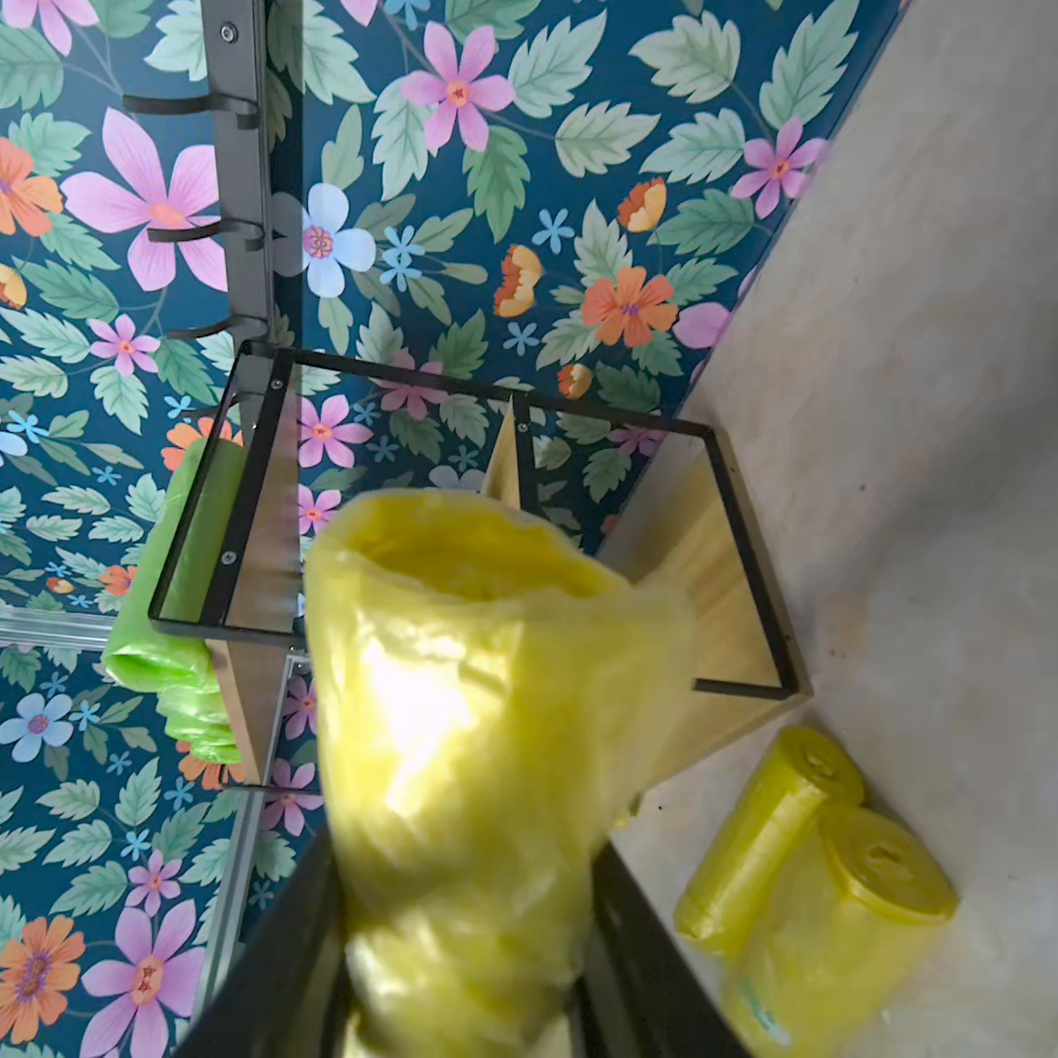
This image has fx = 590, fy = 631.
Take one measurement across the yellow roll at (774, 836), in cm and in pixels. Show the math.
Real span ~ 13.9 cm
Edges: (701, 948), (835, 744)
Span in the image = sqrt((835 - 701)**2 + (948 - 744)**2) = 244 px
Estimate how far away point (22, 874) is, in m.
0.690
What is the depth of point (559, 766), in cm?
7.0
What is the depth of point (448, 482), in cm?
69.0
